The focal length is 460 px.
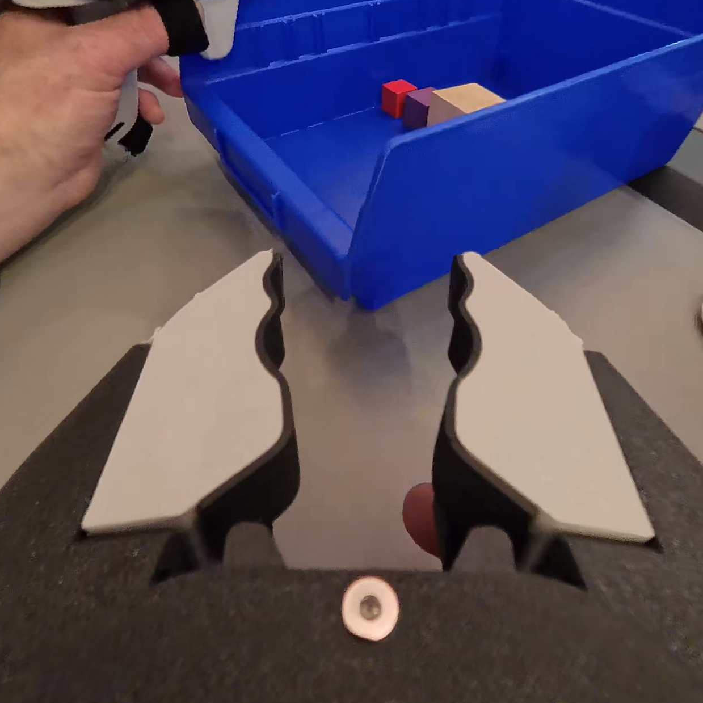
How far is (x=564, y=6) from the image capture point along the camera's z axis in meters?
0.32

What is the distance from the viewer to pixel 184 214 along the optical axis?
28.2cm

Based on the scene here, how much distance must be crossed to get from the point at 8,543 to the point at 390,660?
50mm

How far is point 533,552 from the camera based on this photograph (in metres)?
0.07

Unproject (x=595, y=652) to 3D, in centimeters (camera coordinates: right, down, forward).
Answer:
(2.5, 3.0, 5.0)

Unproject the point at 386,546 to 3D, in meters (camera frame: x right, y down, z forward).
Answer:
(0.013, 0.066, 0.172)

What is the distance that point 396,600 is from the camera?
5.4cm

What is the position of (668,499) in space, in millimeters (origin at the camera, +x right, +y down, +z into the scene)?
(45, 20, 66)

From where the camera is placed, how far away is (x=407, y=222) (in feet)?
0.60

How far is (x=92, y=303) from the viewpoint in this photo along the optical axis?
239 mm

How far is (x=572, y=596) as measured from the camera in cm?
5.4

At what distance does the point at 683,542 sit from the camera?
0.204 feet

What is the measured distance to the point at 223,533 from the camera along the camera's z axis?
0.232ft
